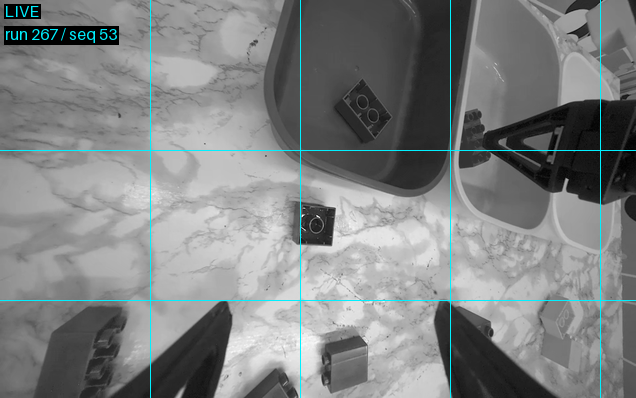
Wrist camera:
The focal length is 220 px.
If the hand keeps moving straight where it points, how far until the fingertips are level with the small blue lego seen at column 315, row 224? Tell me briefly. About 0.10 meters along the axis.
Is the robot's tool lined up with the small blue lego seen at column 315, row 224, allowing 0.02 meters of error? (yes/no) No.
